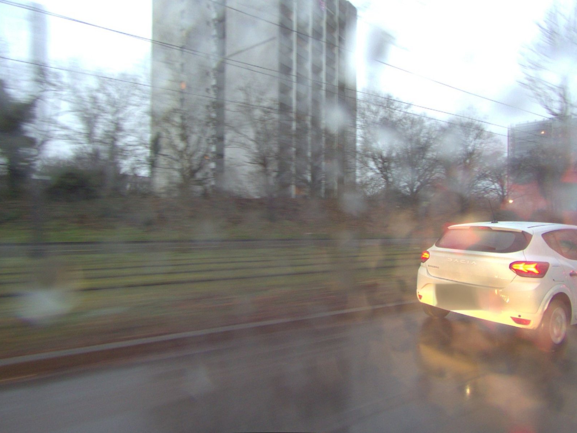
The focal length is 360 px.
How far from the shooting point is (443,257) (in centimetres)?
425

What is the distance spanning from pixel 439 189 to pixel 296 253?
39.4 m

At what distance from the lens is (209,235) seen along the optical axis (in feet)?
77.1

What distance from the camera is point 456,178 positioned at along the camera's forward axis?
4218 cm

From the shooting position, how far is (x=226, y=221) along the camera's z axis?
2689 cm

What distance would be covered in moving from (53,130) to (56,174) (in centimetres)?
406

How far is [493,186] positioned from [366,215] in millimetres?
33908

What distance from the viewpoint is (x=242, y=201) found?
100 feet

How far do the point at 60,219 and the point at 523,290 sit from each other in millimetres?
24092

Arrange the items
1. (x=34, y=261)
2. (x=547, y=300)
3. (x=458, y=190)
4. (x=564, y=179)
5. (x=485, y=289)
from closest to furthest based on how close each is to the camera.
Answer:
(x=485, y=289)
(x=547, y=300)
(x=34, y=261)
(x=564, y=179)
(x=458, y=190)

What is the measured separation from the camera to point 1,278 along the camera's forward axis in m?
7.28

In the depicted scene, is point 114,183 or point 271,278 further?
point 114,183

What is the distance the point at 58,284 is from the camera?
686 cm

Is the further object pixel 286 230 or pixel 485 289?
pixel 286 230

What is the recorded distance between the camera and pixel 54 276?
25.3 ft

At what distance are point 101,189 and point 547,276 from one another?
2447 centimetres

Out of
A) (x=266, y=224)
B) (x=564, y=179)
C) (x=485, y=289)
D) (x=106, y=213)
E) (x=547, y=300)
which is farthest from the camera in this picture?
(x=266, y=224)

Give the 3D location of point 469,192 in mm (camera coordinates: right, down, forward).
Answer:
(12408, -1550, 24801)

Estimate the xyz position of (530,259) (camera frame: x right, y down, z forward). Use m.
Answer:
(2.71, 0.46, 4.08)

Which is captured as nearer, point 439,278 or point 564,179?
point 439,278

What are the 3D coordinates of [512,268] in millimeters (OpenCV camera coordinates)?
(2391, 531, 3867)

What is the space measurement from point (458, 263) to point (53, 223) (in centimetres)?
2323

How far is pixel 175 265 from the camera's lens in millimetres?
9907
